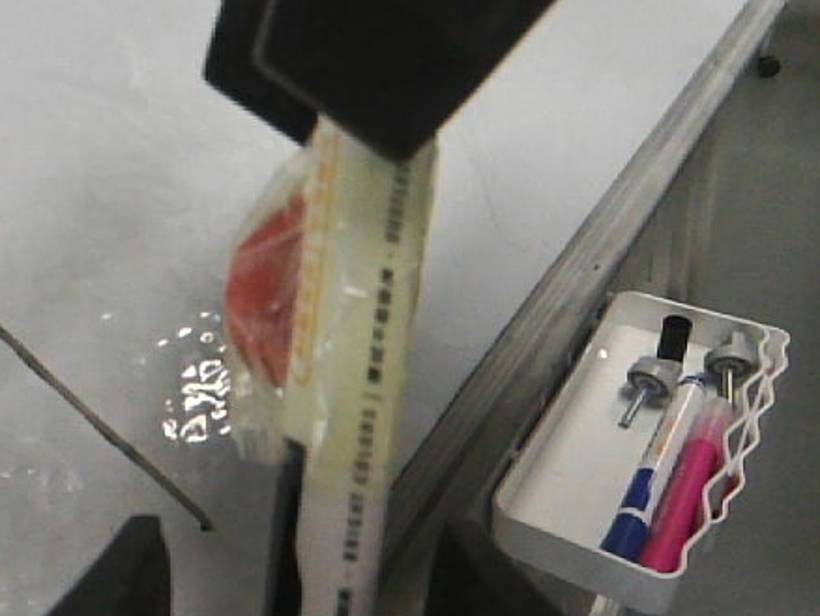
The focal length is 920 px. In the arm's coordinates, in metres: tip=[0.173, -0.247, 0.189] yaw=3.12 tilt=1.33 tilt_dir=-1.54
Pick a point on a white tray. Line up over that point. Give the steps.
White tray: pixel (556, 498)
Where the gripper would land: (295, 583)
Gap right in the picture ≈ 0.087 m
Gap up in the picture ≈ 0.252 m
Picture right, in the arm's axes = (cos(yaw), sin(yaw)) = (cos(3.12), sin(3.12)) = (-1.000, 0.022)
Picture up, in the arm's axes = (-sin(yaw), cos(yaw)) = (-0.022, -1.000)
Move = gap right × picture right + gap up × picture up = 0.087 × (-1.000, 0.022) + 0.252 × (-0.022, -1.000) = (-0.093, -0.250) m
New position = tip + move = (0.173, -0.247) + (-0.093, -0.250) = (0.080, -0.497) m
Length of the move = √((-0.093)² + (-0.250)²) = 0.267 m
Lined up before the move (within 0.02 m)? 0.267 ≥ 0.02, so no
